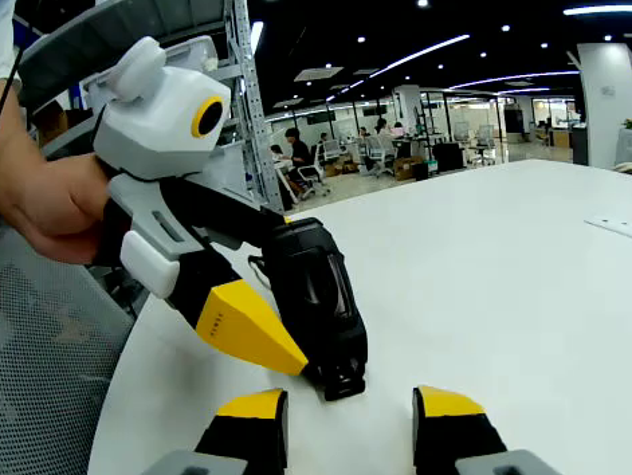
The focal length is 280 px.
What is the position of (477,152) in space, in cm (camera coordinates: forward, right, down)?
(434.1, 281.9, -158.7)

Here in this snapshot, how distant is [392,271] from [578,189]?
482mm

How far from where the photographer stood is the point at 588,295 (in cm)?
14.2

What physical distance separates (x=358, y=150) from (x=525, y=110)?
395.6 centimetres

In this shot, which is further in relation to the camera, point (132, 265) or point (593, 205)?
point (593, 205)

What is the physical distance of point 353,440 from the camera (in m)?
0.112

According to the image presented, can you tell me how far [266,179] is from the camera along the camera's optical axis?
3.283 ft

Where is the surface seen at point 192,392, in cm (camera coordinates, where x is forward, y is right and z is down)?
(16.6, -9.1, 10.6)

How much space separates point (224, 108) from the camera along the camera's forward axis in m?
0.160

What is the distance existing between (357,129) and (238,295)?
229.62 inches

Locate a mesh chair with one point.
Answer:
(14, 381)

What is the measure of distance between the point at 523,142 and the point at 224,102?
6.339 m

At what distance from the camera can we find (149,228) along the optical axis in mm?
111

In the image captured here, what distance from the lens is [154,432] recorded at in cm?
13.1

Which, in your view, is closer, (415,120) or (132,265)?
(132,265)

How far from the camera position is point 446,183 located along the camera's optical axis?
60.0cm

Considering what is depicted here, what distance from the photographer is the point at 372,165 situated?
5.267 meters

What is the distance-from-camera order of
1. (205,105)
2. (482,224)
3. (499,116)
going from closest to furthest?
(205,105) < (482,224) < (499,116)
